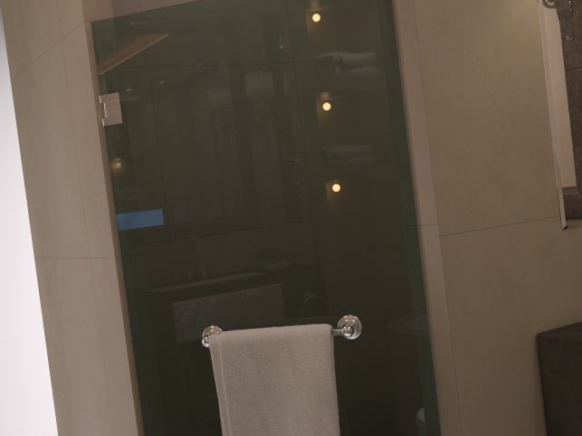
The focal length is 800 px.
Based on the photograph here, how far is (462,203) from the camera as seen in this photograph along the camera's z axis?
6.39 ft

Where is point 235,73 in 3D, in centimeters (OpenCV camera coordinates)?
(-38, -99, 553)

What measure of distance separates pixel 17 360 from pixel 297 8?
9.68 ft

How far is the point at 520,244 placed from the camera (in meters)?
2.05

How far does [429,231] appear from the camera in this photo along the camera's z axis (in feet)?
6.33

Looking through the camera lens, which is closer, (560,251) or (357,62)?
(560,251)

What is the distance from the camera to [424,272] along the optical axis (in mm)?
1954

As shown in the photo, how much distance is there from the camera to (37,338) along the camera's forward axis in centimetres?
470

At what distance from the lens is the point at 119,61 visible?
17.3 feet

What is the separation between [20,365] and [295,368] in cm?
319

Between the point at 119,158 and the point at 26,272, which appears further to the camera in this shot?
the point at 119,158

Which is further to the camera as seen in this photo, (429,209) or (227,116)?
(227,116)

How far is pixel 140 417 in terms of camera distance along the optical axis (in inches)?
84.1

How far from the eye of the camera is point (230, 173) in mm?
5441

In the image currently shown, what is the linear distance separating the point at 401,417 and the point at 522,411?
3031mm

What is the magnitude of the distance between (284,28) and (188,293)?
6.29 ft

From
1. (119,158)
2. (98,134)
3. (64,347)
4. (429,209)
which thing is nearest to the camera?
(429,209)

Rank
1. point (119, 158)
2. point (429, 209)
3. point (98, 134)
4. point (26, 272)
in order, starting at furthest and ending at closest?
point (119, 158) → point (26, 272) → point (98, 134) → point (429, 209)

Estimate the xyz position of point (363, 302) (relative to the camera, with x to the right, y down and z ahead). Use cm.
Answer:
(46, 54, 516)

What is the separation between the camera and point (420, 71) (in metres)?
1.90

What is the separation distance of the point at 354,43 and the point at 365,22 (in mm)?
161

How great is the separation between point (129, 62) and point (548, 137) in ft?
13.1

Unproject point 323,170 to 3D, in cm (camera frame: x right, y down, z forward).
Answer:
(21, -31, 536)
